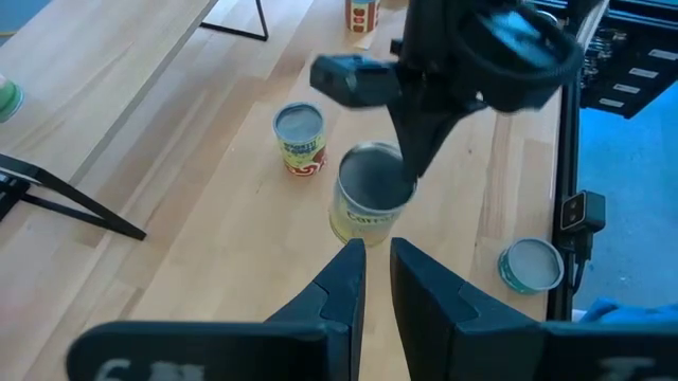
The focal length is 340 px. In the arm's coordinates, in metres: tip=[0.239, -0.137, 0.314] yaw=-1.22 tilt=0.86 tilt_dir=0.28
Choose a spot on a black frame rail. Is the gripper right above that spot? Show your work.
Black frame rail: pixel (24, 175)
Where the gripper would land: (331, 347)
Error right in the picture ≈ -0.273 m
Error up in the picture ≈ 0.121 m
Picture right, in the arm's axes = (cos(yaw), sin(yaw)) = (cos(-1.22), sin(-1.22)) = (0.344, -0.939)
Picture up, in the arm's axes = (-sin(yaw), cos(yaw)) = (0.939, 0.344)
Move = error right * picture right + error up * picture up = -0.273 * (0.344, -0.939) + 0.121 * (0.939, 0.344) = (0.020, 0.298) m
Goal = tip + move = (0.239, -0.137) + (0.020, 0.298) = (0.259, 0.161) m
Length of the move = sqrt(0.020^2 + 0.298^2) = 0.299 m
Lined up (within 0.02 m)? 0.299 >= 0.02, so no
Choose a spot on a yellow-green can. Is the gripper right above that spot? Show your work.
Yellow-green can: pixel (298, 121)
Where the gripper would land: (331, 347)
Error right in the picture ≈ -0.049 m
Error up in the picture ≈ 0.260 m
Picture right, in the arm's axes = (cos(yaw), sin(yaw)) = (cos(-1.22), sin(-1.22)) = (0.344, -0.939)
Picture up, in the arm's axes = (-sin(yaw), cos(yaw)) = (0.939, 0.344)
Move = error right * picture right + error up * picture up = -0.049 * (0.344, -0.939) + 0.260 * (0.939, 0.344) = (0.227, 0.135) m
Goal = tip + move = (0.239, -0.137) + (0.227, 0.135) = (0.466, -0.002) m
Length of the move = sqrt(0.227^2 + 0.135^2) = 0.264 m
Lined up (within 0.02 m)? 0.264 >= 0.02, so no
